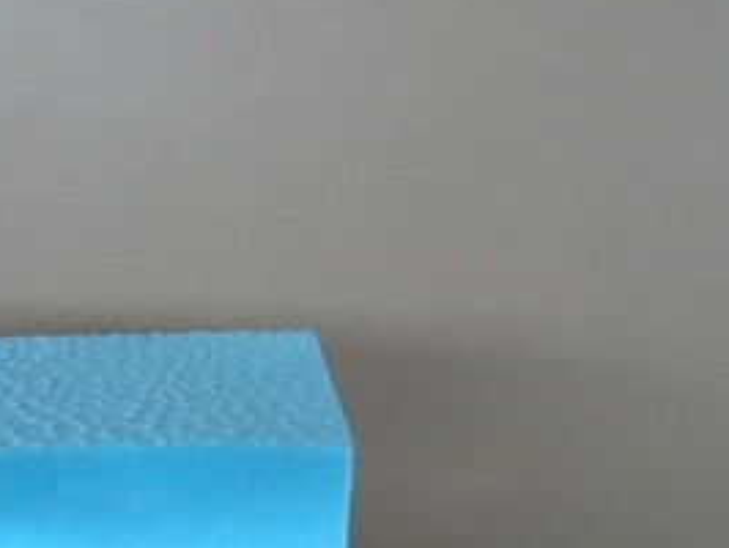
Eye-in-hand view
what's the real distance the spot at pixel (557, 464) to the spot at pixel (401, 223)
~2.9in
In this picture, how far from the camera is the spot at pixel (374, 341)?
~10.3in
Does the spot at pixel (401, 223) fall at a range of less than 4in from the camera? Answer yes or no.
no
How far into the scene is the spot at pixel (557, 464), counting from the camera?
~10.9in
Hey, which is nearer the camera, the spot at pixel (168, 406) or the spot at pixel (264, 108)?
the spot at pixel (168, 406)
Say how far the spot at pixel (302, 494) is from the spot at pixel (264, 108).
~5.1in
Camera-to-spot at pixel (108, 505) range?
~5.3in
